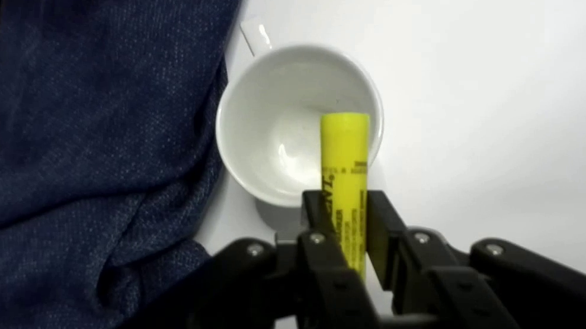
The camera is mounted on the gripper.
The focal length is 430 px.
Kindly provide the distance between the cloth near (88, 134) and the mug near (275, 119).
A: 28.7 cm B: 6.9 cm C: 14.0 cm
C
Check whether the distance from the camera to the marker near (344, 162) exceeds 10 cm.
A: Yes B: No
A
Not the pixel distance, the real one: how far is the marker near (344, 162) from pixel (6, 241)?
A: 27.7 cm B: 15.7 cm C: 48.9 cm
A
Can you tell if the mug near (275, 119) is more than 10 cm away from the camera?
A: No B: Yes
B
